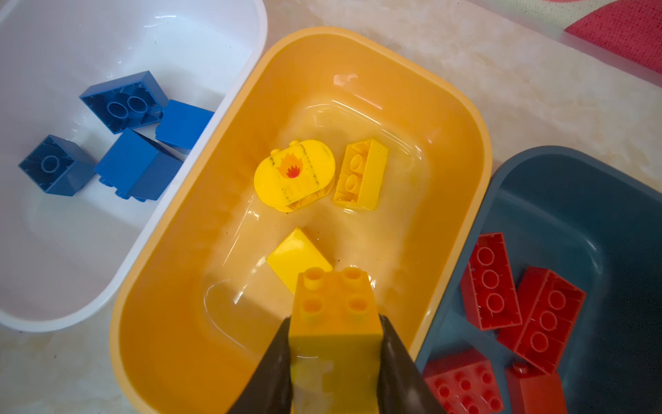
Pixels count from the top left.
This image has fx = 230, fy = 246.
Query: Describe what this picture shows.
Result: A gripper holds a yellow toy brick over a yellow-orange tub, with a white tub of blue bricks on one side and a dark tub of red bricks on the other.
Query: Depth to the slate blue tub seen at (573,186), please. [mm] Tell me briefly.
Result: Depth: 166 millimeters.
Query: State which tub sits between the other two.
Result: The yellow-orange tub is between the white tub and the dark slate blue tub.
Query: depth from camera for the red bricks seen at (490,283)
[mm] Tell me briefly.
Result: The red bricks seen at (490,283) sit about 176 millimeters away.
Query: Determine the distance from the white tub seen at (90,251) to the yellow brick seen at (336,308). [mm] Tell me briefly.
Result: Around 233 millimeters.
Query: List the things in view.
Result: Three tubs, blue, yellow and red toy bricks, gripper fingers, patterned red fabric
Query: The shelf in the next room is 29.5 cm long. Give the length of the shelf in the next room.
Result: The shelf is 29.5 cm long.
